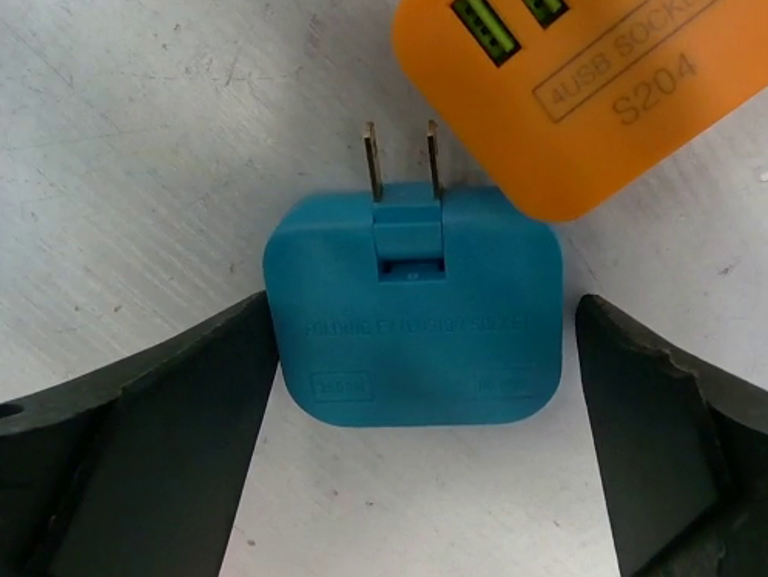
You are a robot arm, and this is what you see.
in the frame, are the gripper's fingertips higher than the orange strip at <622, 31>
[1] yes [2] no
2

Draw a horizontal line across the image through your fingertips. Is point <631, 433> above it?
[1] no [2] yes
1

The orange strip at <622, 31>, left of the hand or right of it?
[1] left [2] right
2

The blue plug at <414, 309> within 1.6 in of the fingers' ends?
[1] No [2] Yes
2

